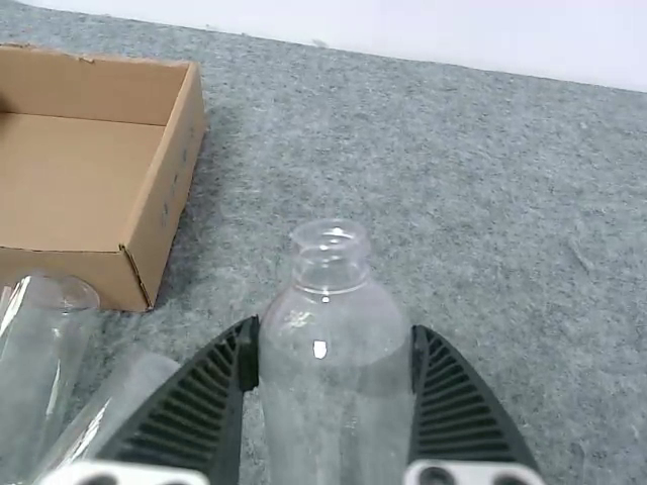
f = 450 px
What's the distance from my viewpoint to the surface at (542, 426)?
A) 4.9 cm B) 13.5 cm C) 8.1 cm D) 22.4 cm
D
Does the surface at (585, 460) lie beyond 40 cm of the camera?
A) No B) Yes
A
What's the camera depth reading for the upright bottle at (329, 304)?
A) 21.5 cm B) 8.2 cm C) 13.2 cm D) 34.8 cm
C
I want the depth gap: how far behind the surface at (169, 132) is the surface at (118, 170)?
A) 5.2 cm B) 10.8 cm
A
